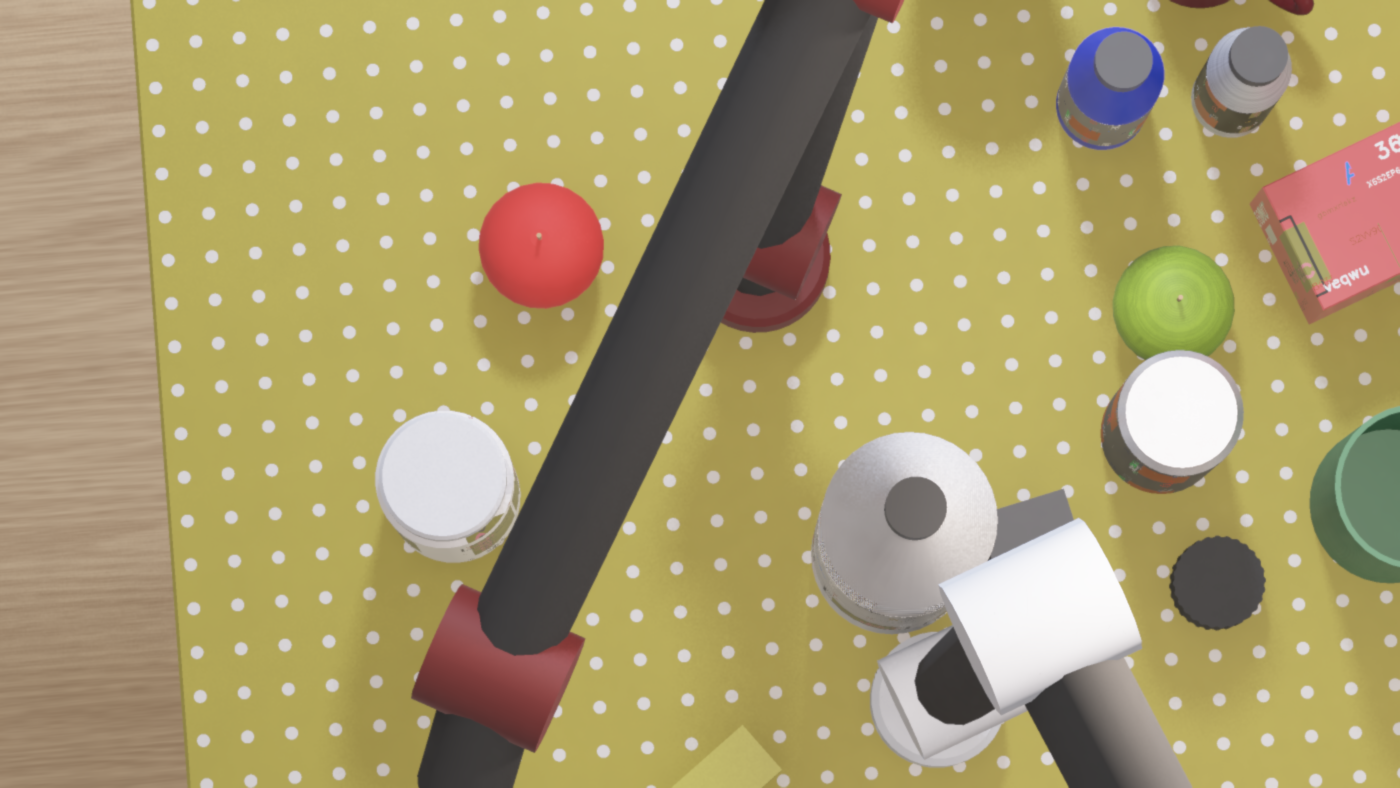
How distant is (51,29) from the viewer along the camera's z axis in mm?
3402

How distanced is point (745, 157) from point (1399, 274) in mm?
532

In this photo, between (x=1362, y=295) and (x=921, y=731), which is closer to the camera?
(x=921, y=731)

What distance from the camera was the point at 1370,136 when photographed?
8.820ft

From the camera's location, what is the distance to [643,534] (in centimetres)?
273.1

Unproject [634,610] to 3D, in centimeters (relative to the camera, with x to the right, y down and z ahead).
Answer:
(-3.6, 11.8, 272.7)

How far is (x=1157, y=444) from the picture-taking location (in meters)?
2.614

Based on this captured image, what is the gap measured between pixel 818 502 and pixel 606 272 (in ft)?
0.564

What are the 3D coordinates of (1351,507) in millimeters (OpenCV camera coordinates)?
(355, 62, 2729)

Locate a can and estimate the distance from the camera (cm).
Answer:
(1172,422), 261.5 cm

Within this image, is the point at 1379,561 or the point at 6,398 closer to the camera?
the point at 1379,561

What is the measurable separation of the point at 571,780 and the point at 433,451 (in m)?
0.224

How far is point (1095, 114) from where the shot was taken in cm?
265.3

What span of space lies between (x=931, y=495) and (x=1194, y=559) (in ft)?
1.070

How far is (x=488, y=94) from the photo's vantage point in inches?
108.53

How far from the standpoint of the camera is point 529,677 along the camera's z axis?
7.819 ft

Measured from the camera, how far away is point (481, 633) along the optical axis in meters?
2.388

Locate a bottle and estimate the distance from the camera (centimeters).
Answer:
[1241,81], 262.7 centimeters
